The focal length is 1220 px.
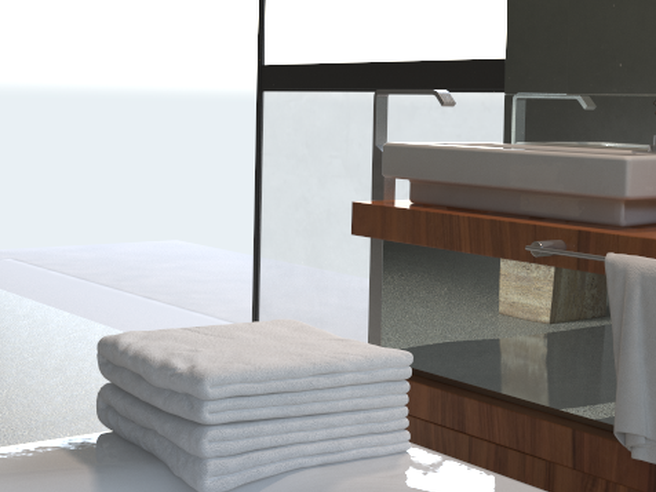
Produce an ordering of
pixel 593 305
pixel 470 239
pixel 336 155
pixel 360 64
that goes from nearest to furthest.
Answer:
pixel 593 305 < pixel 470 239 < pixel 360 64 < pixel 336 155

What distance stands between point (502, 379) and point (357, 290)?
24.9 feet

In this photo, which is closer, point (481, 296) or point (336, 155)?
point (481, 296)

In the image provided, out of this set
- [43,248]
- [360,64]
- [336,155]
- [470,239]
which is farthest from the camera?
[43,248]

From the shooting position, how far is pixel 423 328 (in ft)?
9.60

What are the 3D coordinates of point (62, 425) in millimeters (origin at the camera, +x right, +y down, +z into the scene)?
(-772, 520, 3564)

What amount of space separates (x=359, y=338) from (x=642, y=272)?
22.8 feet

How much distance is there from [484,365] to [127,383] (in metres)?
1.36

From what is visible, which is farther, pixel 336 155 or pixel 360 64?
pixel 336 155

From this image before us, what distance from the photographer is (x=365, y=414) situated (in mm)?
1547

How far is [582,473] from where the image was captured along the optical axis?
8.23ft

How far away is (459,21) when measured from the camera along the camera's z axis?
589 centimetres

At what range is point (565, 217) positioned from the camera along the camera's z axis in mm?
2641

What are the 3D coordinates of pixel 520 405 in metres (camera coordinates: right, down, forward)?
(0.41, 0.34, 2.70)

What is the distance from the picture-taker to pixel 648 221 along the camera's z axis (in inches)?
102

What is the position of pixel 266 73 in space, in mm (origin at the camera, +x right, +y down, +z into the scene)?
(-214, -602, 4241)

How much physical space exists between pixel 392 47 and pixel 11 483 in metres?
5.00

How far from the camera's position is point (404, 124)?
20.0ft

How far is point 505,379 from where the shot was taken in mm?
2728

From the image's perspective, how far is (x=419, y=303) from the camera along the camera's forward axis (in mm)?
2932

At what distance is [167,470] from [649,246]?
3.94ft

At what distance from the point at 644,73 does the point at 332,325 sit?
6.83 metres

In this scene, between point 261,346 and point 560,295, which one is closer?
point 261,346
